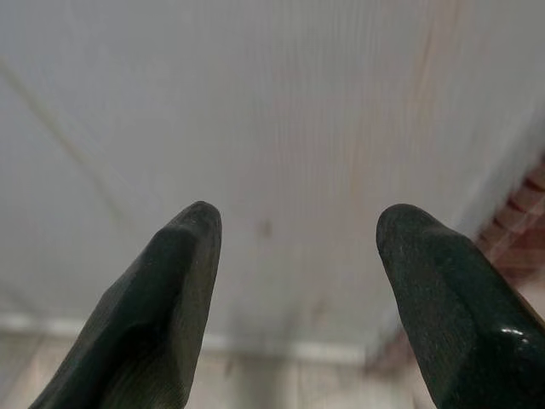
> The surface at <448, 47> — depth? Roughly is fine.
0.17 m.
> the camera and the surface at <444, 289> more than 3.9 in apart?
No.
